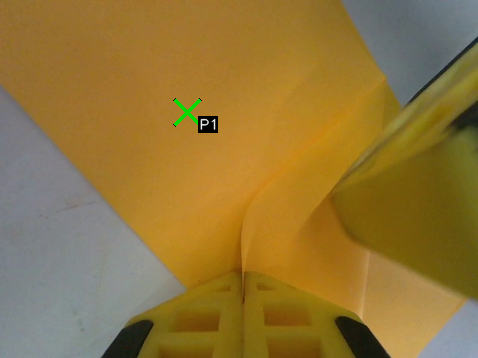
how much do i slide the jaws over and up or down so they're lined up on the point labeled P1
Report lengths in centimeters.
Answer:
left: 1.7, up: 5.2
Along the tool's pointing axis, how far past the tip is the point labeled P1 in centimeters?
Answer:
1.9
